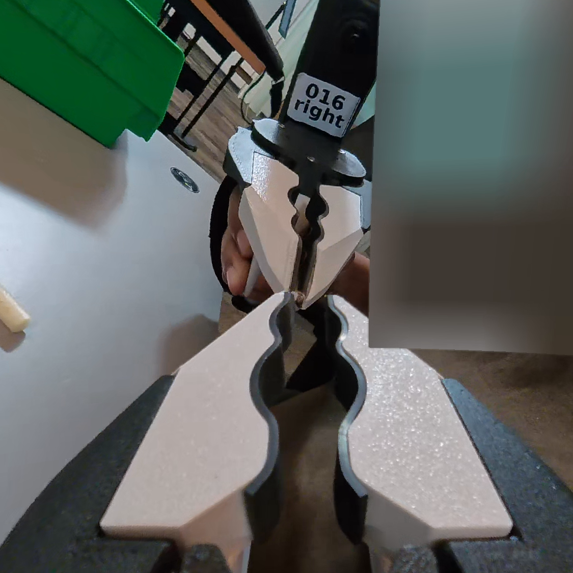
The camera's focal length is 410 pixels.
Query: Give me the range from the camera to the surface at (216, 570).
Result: 54 millimetres
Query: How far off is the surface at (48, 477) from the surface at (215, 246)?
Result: 181 millimetres
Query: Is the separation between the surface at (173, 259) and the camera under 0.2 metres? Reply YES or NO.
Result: NO
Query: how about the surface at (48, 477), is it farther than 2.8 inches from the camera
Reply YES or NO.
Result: YES
